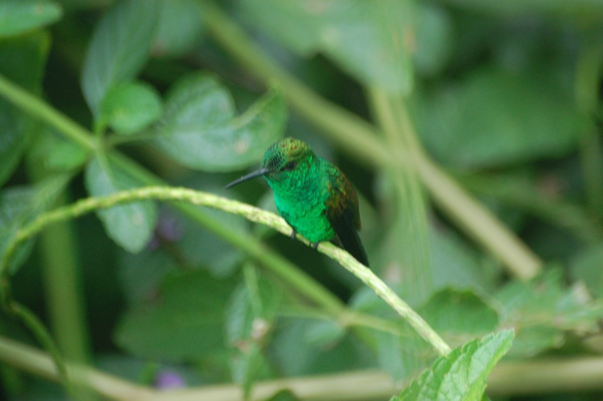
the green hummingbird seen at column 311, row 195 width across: 3 cm
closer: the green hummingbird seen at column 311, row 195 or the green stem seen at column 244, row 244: the green hummingbird
